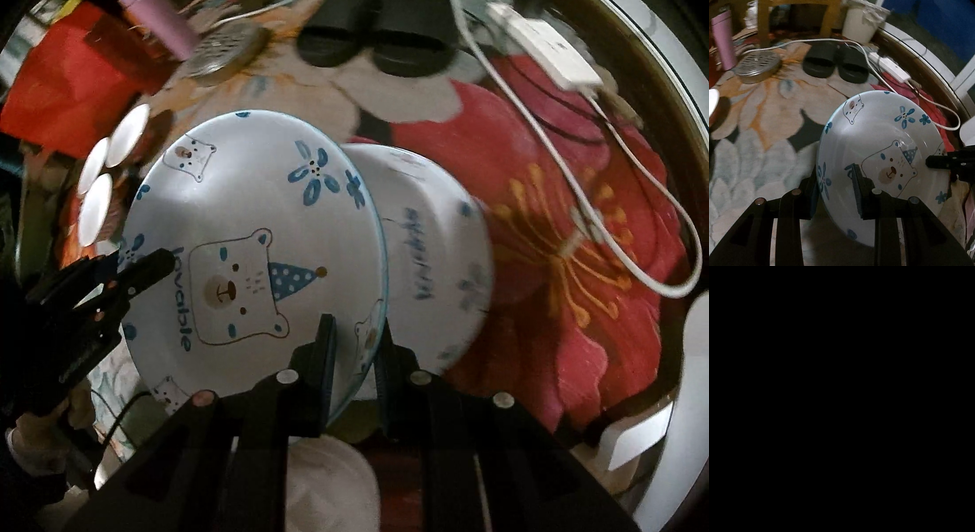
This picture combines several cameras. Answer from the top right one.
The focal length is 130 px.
Can you tell how much farther the camera is from the white power strip at 888,65 than from the large white bowl at 880,131?
by 25.6 cm
The spot at pixel 847,218 and the spot at pixel 935,176: how much farther off is the second one?
I'd say 4.4 cm.
What's the distance to the round perforated metal tin at 758,65 from the camera position?
Roughly 23.8 cm.
Answer this for the image: the spot at pixel 873,35 closer to the camera than the spot at pixel 873,101?
No.
Compare the depth of the spot at pixel 901,142 and the spot at pixel 791,51; which is closer to the camera?
Going with the spot at pixel 901,142.
Estimate the camera's range to the spot at pixel 899,169.
Around 14.7 cm.
